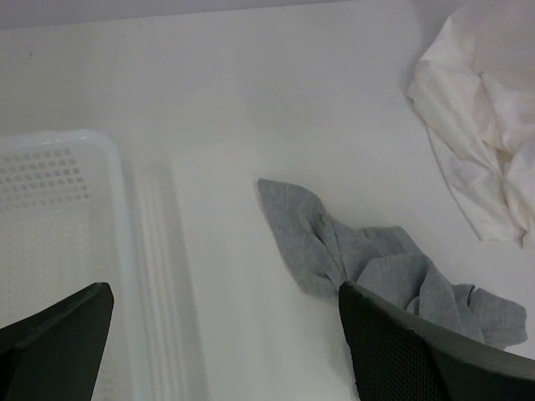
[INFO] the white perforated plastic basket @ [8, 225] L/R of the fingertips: left
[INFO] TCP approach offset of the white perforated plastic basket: 0.230 m
